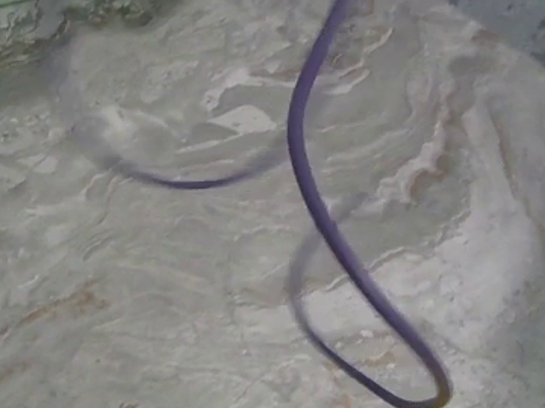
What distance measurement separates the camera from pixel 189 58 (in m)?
0.337

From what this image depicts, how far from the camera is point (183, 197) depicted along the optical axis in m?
0.279

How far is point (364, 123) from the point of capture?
1.153 feet

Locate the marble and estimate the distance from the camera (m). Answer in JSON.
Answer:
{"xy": [327, 206], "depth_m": 0.305}

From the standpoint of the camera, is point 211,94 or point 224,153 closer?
point 224,153

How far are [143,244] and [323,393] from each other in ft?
0.327

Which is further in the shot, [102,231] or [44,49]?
[44,49]

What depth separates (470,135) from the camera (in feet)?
1.234

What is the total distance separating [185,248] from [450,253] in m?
0.140

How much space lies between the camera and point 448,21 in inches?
17.60

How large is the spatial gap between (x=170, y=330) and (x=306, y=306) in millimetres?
63

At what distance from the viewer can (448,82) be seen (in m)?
0.402

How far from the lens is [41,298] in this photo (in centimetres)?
22.9

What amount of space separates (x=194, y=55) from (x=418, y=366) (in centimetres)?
20.5

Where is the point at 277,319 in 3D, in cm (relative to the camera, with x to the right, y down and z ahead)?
(0.2, 5.0, 25.8)

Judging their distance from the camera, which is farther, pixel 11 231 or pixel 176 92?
pixel 176 92

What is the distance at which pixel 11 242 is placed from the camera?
0.238 m

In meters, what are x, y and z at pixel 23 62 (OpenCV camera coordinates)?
(-0.126, -0.072, 0.295)
